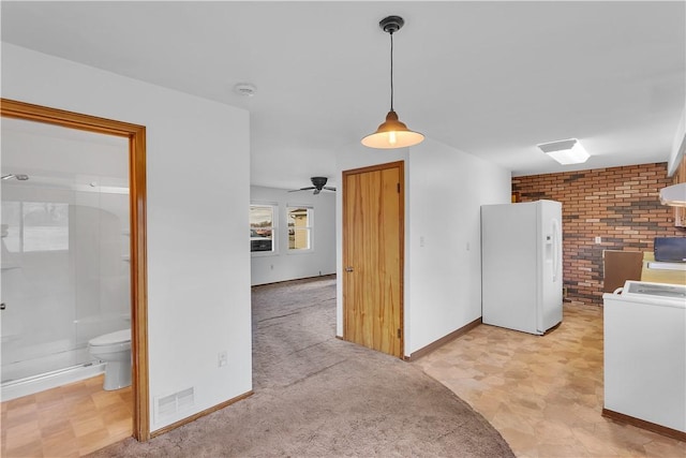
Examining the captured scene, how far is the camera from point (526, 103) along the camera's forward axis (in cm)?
271

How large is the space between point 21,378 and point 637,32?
17.3 ft

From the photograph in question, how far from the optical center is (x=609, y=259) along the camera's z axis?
534 centimetres

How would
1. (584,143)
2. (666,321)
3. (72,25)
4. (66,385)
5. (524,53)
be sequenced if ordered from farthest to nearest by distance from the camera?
(584,143) → (66,385) → (666,321) → (524,53) → (72,25)

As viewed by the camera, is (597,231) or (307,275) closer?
(597,231)

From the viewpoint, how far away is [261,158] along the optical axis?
15.9ft

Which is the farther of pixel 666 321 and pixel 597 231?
pixel 597 231

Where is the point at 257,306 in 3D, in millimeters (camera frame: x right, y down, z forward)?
(-1507, 1365, 6035)

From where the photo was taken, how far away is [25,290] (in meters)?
3.44

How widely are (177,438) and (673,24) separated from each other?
142 inches

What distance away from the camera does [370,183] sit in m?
3.86

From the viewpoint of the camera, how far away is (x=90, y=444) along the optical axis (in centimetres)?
220

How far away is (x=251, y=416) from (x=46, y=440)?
4.27 ft

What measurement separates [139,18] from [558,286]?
5.36m

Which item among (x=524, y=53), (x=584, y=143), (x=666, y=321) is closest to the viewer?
(x=524, y=53)

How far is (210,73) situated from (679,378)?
3.63 m

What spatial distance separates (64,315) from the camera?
3.61 m

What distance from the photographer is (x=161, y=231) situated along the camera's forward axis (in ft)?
7.54

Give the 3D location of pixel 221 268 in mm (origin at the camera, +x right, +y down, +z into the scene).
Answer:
(-935, 305, 2621)

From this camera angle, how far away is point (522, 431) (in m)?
2.32

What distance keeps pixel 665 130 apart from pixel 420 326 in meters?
3.14

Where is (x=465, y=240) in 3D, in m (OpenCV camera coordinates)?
(1.63, 0.16, 4.53)

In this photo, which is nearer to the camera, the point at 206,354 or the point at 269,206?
the point at 206,354
